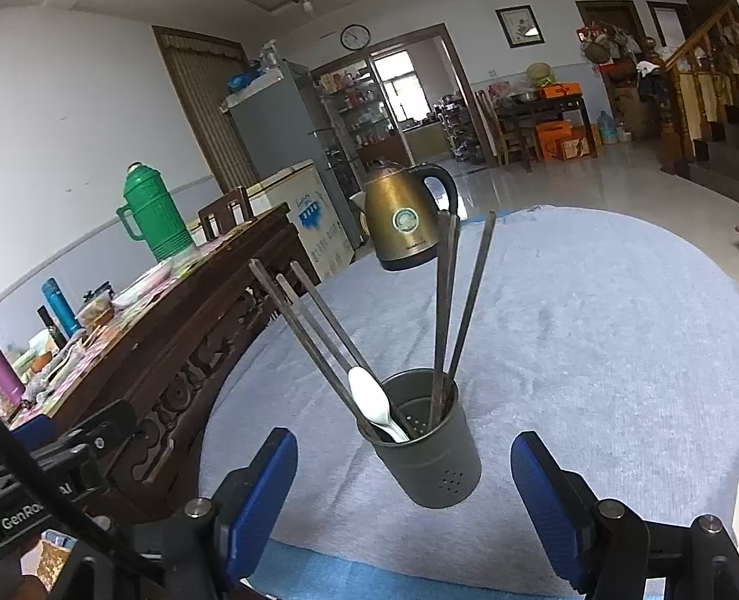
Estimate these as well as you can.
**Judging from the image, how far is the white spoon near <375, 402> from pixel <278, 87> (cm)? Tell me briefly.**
Roughly 307.0 cm in a straight line.

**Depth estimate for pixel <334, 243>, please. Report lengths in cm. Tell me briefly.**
Estimated at 264.4 cm.

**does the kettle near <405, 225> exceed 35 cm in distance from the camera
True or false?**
true

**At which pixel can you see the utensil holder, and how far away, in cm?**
<436, 453>, 24.1 cm

